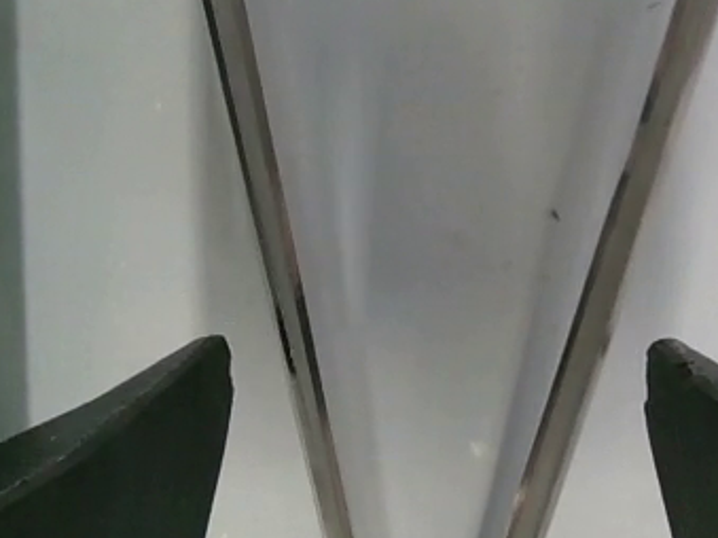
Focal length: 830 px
the spot at pixel column 337, row 138 z distance from camera	0.159 m
Distance (the spot at pixel column 486, row 492, the spot at pixel column 591, row 473)	0.024 m
distance from camera to the spot at pixel column 486, row 492	0.181 m
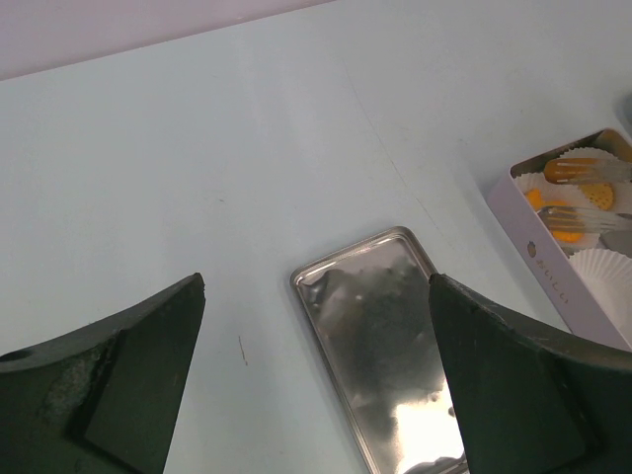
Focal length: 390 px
the spot at pixel column 586, row 441 z distance from camera	0.064 m
Distance (the spot at pixel column 521, row 33, the spot at pixel column 248, row 68)	0.325 m
distance from camera to the spot at pixel column 48, row 363	0.069 m
